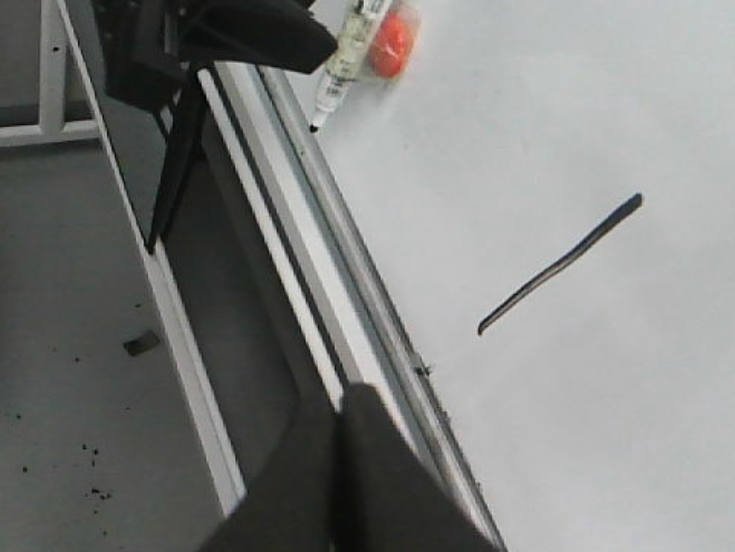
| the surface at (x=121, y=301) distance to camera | 1.221 m |
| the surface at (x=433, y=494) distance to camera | 0.082 m |
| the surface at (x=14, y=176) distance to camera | 1.263 m |
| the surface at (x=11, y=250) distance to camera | 1.199 m |
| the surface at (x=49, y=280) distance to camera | 1.196 m |
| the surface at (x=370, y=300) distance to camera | 0.391 m |
